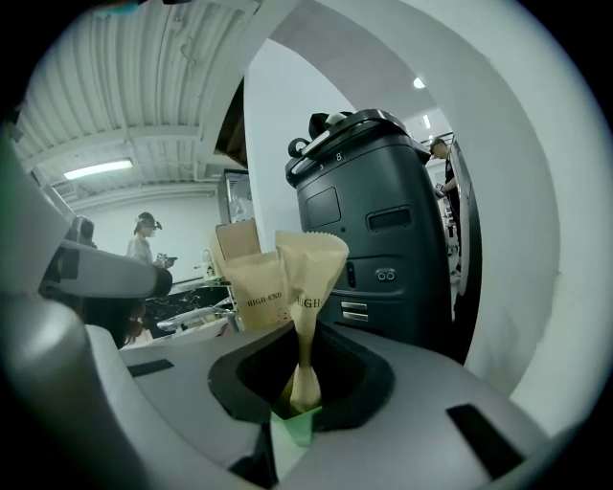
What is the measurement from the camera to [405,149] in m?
0.32

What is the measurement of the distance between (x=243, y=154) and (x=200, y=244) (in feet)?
6.46

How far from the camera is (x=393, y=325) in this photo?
37.1 centimetres

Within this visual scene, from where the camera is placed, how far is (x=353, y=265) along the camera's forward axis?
449 millimetres

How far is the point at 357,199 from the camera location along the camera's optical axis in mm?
410

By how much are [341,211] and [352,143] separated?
228 millimetres

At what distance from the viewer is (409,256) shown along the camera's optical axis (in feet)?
1.11

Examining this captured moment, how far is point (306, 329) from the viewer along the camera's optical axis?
0.09 meters

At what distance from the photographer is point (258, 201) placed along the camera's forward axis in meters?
0.71

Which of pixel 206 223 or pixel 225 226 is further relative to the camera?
pixel 206 223

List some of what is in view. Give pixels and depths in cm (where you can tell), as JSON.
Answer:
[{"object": "green cup", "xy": [292, 430]}, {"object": "paper-wrapped toothbrush", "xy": [310, 278], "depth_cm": 8.8}]

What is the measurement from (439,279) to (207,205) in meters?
3.64

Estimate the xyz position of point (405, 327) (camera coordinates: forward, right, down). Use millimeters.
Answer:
(345, 288, 237)

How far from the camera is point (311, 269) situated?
3.50 inches

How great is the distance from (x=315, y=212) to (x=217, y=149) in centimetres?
221.7

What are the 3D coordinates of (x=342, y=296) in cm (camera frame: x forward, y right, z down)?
(49.4, 12.4, 17.5)

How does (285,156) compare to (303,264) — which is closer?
(303,264)
